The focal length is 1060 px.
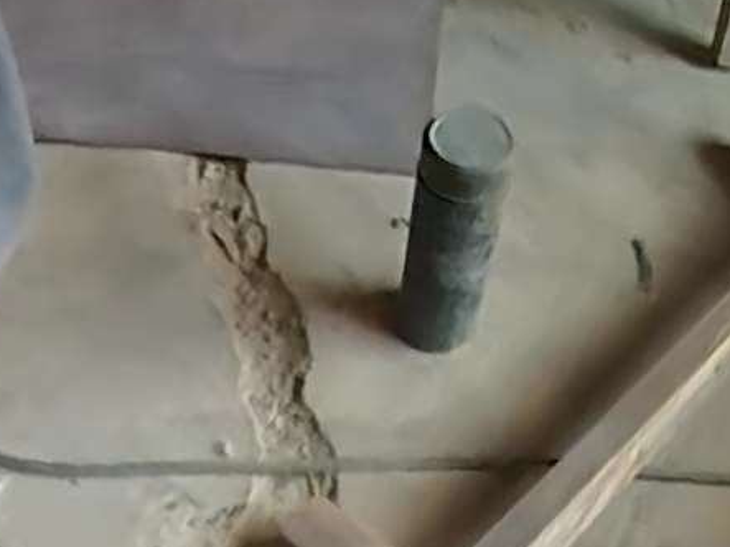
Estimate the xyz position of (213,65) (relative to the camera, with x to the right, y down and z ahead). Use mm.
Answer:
(-148, -204, 1039)

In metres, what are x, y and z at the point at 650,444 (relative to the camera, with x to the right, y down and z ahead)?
(0.209, 0.125, 0.767)

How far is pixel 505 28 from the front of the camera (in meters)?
1.105

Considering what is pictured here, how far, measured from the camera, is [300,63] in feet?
3.366

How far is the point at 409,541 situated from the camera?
79.0 cm

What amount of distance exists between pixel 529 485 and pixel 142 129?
1.719ft

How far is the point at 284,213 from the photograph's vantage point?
0.962 meters

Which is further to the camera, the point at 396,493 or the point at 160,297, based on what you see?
the point at 160,297

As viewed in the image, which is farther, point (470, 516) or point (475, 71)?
point (475, 71)

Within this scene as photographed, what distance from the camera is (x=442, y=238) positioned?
0.766m

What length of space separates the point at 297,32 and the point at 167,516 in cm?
48.6

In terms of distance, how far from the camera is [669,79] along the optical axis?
120.0cm

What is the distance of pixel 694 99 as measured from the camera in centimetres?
120.0

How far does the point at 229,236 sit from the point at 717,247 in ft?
1.493

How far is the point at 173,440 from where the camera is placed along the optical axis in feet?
2.676

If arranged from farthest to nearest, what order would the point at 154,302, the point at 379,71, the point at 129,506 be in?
the point at 379,71 → the point at 154,302 → the point at 129,506

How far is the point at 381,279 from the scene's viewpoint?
0.915 meters

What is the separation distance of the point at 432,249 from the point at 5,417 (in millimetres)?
341

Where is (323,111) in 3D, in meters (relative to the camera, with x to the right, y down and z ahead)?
(-0.039, -0.157, 1.018)

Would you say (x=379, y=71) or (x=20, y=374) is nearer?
(x=20, y=374)

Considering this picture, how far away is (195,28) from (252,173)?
0.551ft

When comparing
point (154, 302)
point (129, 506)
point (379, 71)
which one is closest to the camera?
point (129, 506)

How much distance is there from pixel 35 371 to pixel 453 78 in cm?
52.1
